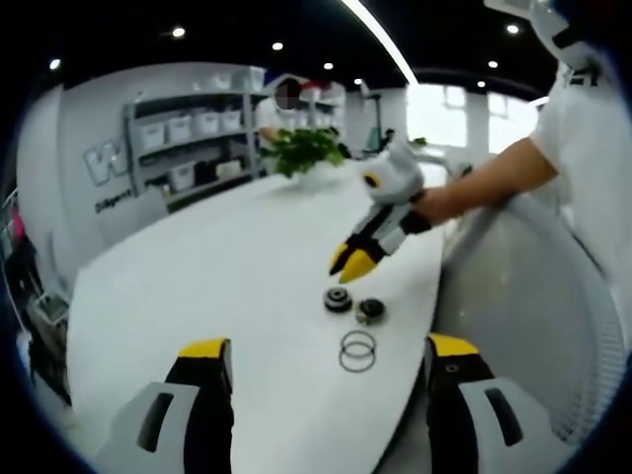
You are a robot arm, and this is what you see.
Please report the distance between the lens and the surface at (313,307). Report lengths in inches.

12.3 inches

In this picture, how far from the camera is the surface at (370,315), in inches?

10.4 inches

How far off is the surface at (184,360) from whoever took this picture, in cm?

7.2 centimetres

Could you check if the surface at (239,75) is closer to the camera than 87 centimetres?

No

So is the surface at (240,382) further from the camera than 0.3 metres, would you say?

No

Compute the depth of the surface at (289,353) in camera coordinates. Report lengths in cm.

24.0 centimetres

